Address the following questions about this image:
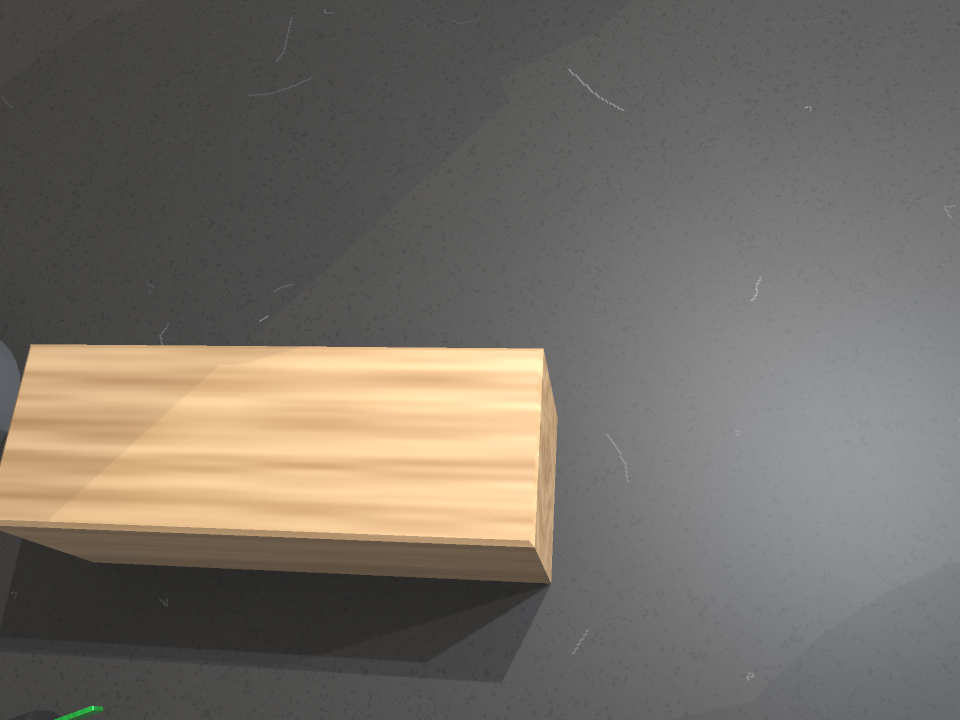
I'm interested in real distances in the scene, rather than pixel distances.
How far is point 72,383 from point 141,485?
4.1cm

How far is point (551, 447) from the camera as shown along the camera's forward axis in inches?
11.60

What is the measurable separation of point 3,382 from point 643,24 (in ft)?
0.91

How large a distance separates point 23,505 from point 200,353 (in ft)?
0.21

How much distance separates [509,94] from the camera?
0.37m

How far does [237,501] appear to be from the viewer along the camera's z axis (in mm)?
258

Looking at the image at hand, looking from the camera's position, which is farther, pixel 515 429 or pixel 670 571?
pixel 670 571

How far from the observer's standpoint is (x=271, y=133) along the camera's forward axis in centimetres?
38.1

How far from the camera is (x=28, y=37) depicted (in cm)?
41.9

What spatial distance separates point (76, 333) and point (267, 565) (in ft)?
0.41

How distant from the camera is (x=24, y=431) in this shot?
275 mm

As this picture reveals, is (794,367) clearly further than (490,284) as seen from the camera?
No

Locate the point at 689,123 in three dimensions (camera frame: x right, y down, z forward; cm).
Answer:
(7.8, -8.8, 35.6)

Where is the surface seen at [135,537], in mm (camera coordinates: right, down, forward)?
(-98, 50, 270)

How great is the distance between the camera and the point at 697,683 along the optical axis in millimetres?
284

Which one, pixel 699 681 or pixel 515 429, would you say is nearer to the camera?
pixel 515 429

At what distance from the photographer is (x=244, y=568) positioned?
0.31 m
